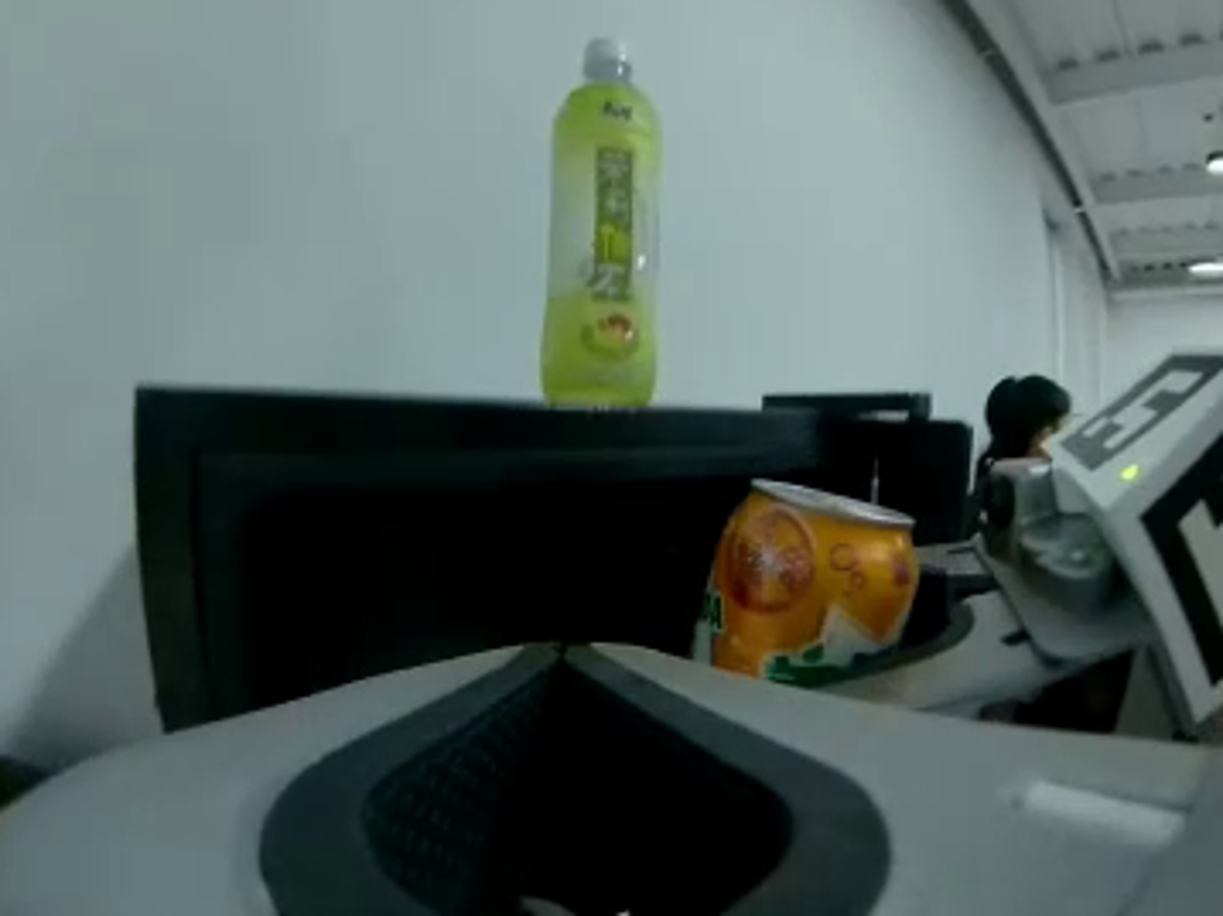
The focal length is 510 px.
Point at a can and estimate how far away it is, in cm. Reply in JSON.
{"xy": [818, 582], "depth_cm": 12.5}
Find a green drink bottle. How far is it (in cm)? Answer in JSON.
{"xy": [606, 237], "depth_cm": 25.7}
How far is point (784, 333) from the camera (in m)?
0.93
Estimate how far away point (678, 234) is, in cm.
77.9
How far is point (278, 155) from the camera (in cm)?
48.4
